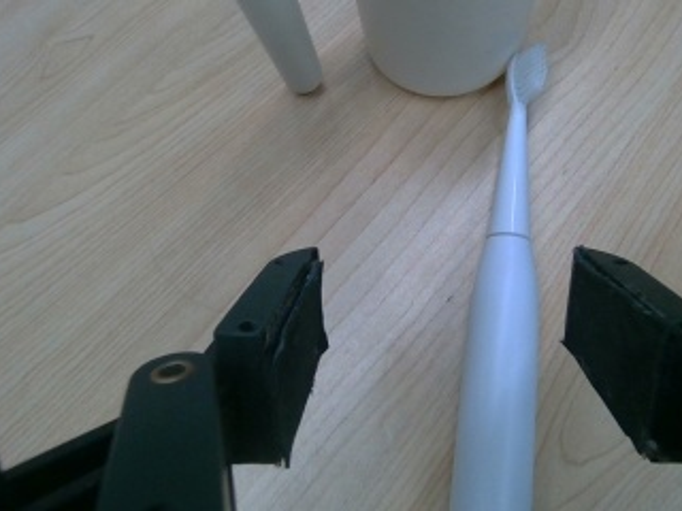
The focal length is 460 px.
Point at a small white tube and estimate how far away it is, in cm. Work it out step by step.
Position in the image: (286, 50)
Opposite edges: (268, 50), (306, 27)
Size in pixels = sqrt((306 - 268)**2 + (50 - 27)**2) = 44 px
Physical size ~ 1.7 cm
Depth = focal length * physical size / size in pixels = 460 * 1.7 / 44 = 17.8 cm
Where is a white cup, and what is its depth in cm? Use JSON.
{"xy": [444, 41], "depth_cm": 16.5}
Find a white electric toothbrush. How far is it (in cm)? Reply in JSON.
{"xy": [501, 320], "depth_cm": 15.2}
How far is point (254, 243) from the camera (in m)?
0.189
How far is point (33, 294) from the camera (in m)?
0.189
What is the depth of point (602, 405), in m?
0.162
